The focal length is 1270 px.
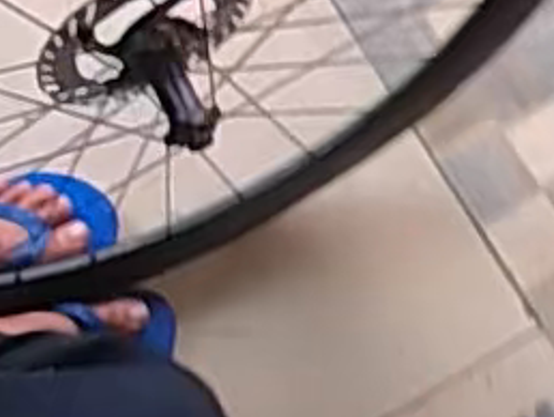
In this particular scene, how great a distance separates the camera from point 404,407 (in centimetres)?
112.4

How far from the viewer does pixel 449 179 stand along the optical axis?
1.147 meters

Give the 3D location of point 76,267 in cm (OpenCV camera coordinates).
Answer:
(-16.4, 4.9, 103.8)

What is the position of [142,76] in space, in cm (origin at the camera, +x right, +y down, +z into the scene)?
(-8.8, -8.7, 83.2)

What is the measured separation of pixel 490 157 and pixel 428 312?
15.0 cm

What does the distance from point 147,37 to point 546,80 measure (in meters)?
0.492

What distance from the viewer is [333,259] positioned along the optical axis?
1141mm

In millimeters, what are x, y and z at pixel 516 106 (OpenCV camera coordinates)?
(215, -93, 1178)

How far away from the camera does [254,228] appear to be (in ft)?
3.720

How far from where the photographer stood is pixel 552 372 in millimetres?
1119

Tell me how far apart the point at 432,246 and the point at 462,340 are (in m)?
0.085

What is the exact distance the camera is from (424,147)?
3.747 feet

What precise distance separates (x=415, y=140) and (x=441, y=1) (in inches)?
9.14

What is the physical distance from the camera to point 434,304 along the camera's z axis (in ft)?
3.733

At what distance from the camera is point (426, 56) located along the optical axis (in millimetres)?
990

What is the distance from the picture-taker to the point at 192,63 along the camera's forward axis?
33.63 inches

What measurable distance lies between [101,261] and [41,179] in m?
0.089

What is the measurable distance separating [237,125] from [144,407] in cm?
50.2
